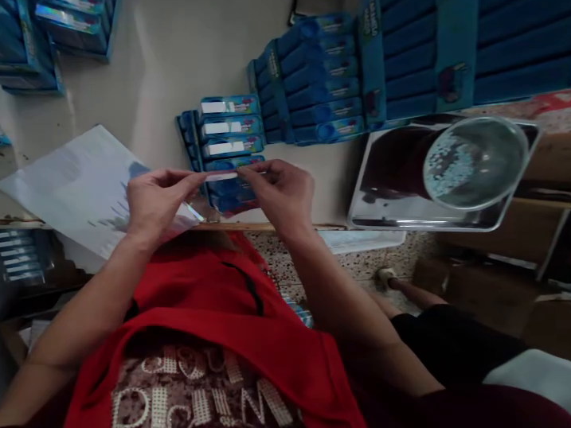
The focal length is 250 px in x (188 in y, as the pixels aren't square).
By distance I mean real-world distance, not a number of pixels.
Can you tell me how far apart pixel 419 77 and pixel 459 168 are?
0.60 meters

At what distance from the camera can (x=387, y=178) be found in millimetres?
782

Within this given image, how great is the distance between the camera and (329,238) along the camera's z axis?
146.3 centimetres

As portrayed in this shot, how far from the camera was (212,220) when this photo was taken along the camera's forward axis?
57.3 centimetres

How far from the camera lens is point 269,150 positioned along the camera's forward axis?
688mm

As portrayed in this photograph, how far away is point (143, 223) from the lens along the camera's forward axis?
255 millimetres

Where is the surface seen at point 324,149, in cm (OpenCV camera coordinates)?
(9.2, -21.6, 66.9)

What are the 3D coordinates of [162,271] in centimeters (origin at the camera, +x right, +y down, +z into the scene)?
(-26.5, 17.0, 50.5)

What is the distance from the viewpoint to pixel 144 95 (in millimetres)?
407

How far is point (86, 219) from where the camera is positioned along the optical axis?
0.43 meters

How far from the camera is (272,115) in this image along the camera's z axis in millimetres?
477

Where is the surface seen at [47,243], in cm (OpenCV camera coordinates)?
(-75.3, 13.6, 63.4)

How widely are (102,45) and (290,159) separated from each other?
20.00 inches

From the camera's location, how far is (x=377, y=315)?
0.35m
